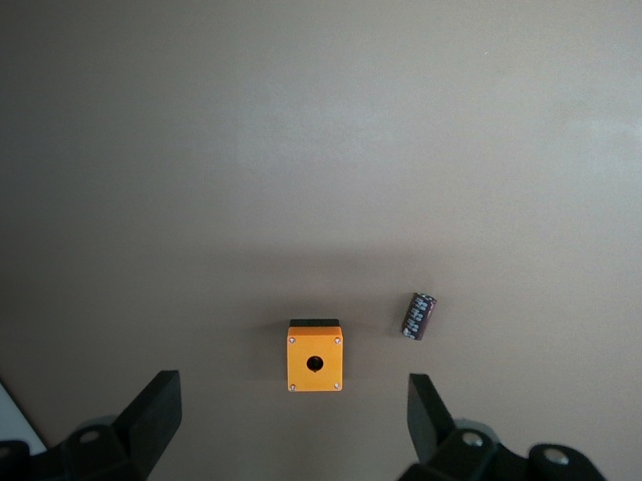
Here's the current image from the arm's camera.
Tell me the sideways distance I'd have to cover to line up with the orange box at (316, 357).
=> Right 0.5 centimeters
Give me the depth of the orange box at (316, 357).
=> 51.9 centimeters
